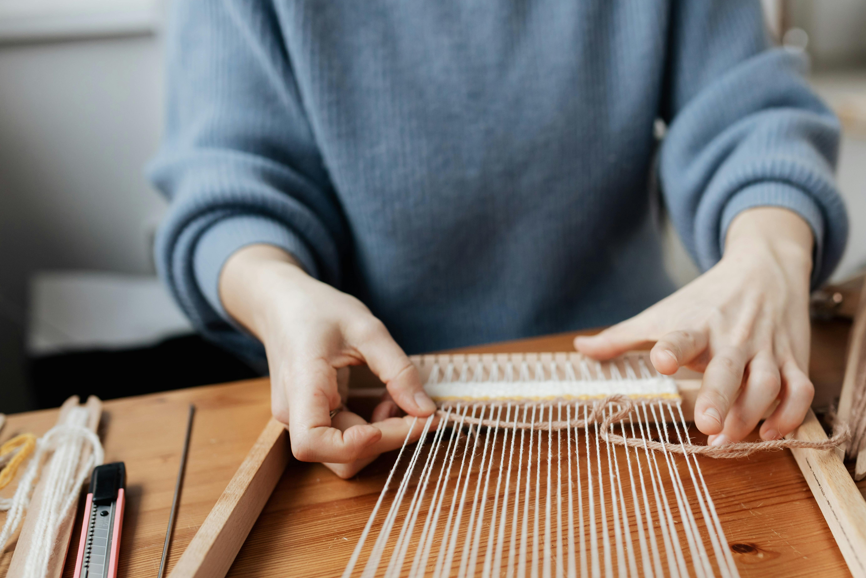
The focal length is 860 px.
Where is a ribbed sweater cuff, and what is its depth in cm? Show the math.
Location: (237, 240)
Edge pixels: (193, 267), (294, 234)
Apparent span = √((294 − 193)² + (267 − 234)²) = 106 px
True span ≈ 8.9 cm
Depth = focal length × true span / apparent span = 860 × 8.9 / 106 = 72.2 cm
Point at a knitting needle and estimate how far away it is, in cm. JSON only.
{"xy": [174, 498], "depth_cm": 54.5}
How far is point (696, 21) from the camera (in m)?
0.832
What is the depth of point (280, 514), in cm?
51.4
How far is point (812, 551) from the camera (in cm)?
46.3
